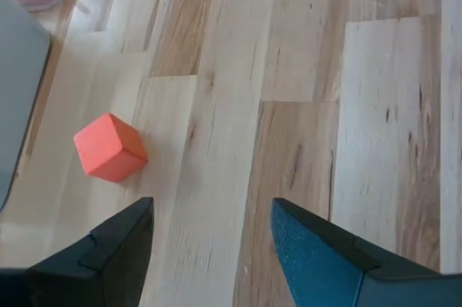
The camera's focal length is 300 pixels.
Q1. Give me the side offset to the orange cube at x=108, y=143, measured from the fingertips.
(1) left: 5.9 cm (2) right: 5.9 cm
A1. (1) left: 5.9 cm

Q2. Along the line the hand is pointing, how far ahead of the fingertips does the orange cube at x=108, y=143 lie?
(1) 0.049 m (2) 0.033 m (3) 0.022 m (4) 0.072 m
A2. (4) 0.072 m

